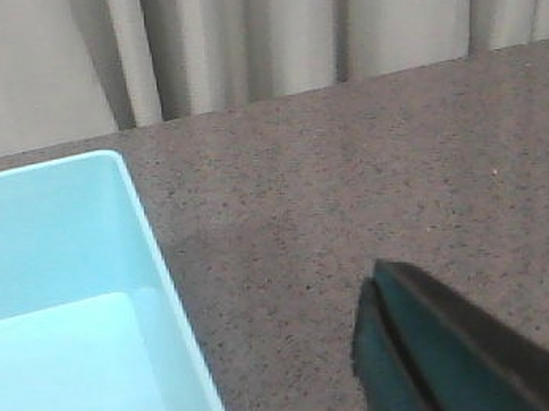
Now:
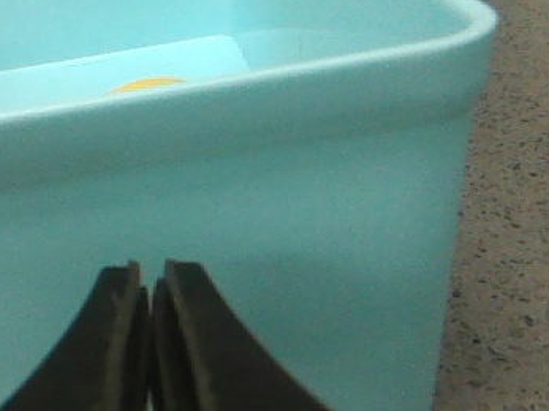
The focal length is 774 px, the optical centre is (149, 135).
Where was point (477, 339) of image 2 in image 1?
out of view
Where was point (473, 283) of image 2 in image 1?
out of view
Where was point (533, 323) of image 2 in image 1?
out of view
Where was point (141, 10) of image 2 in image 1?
[37, 277]
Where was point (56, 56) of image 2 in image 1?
out of view
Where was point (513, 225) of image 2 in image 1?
out of view
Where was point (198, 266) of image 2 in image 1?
out of view
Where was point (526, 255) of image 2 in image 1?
out of view
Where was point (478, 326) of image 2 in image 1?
out of view
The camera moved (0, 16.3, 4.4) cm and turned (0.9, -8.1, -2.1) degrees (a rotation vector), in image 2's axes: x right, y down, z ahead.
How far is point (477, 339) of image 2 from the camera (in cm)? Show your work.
Match in image 1: out of view, so can't triangulate
Depth by eye ≈ 20.6 cm
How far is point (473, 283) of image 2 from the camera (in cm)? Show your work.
Match in image 1: out of view, so can't triangulate
Depth by eye ≈ 22.6 cm
